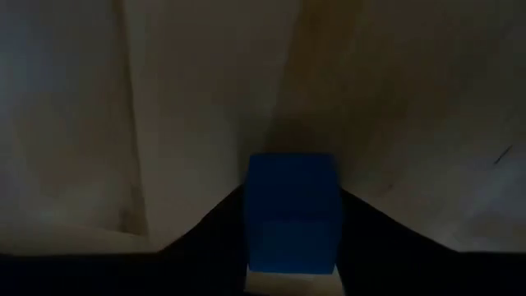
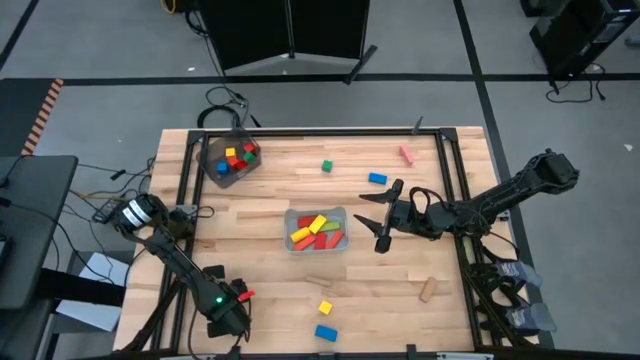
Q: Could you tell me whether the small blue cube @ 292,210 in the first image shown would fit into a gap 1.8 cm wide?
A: No
